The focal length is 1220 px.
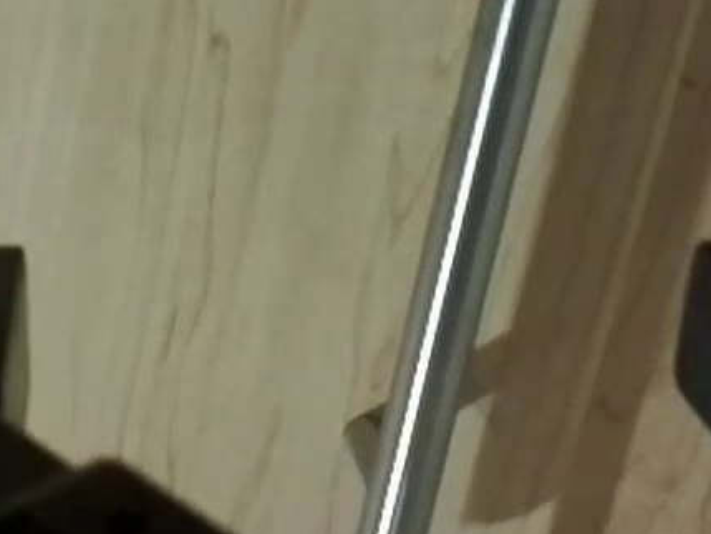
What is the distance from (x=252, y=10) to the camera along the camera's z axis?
22.2cm

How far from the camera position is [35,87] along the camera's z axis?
0.217 m

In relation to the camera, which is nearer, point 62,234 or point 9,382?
point 9,382

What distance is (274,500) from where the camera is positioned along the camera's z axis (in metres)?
0.257

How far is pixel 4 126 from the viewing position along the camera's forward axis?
0.715ft

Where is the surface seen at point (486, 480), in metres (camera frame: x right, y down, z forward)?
(0.026, 0.045, 0.271)

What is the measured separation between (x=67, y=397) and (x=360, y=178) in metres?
0.072

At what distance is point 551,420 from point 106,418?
9.4 centimetres

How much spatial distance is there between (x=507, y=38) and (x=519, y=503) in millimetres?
114

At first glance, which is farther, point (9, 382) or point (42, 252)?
point (42, 252)

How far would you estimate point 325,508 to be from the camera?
0.853ft

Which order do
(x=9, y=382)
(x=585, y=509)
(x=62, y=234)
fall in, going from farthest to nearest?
(x=585, y=509), (x=62, y=234), (x=9, y=382)

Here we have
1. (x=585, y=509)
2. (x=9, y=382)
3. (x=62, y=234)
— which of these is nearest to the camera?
(x=9, y=382)

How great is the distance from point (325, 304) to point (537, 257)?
4.4cm

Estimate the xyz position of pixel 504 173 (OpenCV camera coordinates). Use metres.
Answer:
(0.024, -0.016, 0.210)

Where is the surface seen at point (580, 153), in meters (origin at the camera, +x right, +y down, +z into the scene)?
(0.043, -0.023, 0.250)

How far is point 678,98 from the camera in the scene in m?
0.255

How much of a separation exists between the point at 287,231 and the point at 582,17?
0.069 metres

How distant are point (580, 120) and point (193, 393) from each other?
0.093 m

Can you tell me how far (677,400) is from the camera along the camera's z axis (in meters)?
0.279

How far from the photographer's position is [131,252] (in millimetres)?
231

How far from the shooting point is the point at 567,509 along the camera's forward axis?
28.0 centimetres
